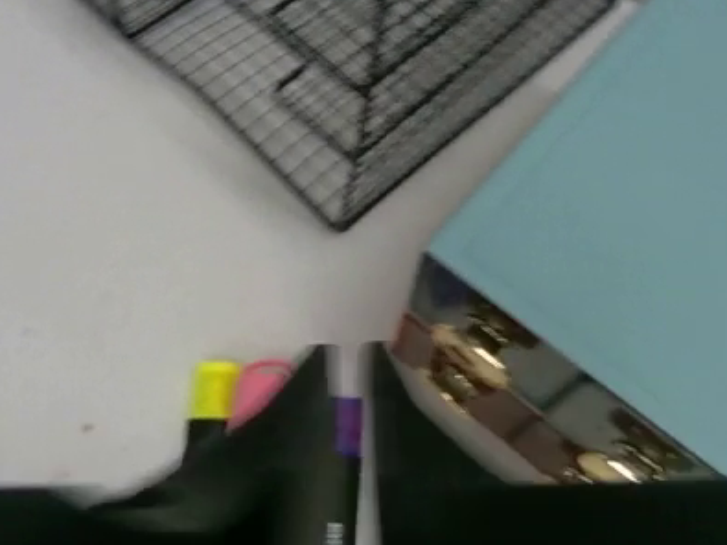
the surface at (450, 203) depth (centimetres): 47.1
the surface at (656, 188) vs the surface at (291, 229) nearer camera: surface at (656, 188)
distance camera to the surface at (197, 181) (centimetres): 46.9
depth to the surface at (512, 190) (centimetres): 30.6
the surface at (411, 457) or the surface at (678, 197) farther away: surface at (678, 197)
point-to-point distance the surface at (450, 203)–the surface at (411, 457) (centimetres): 39.3
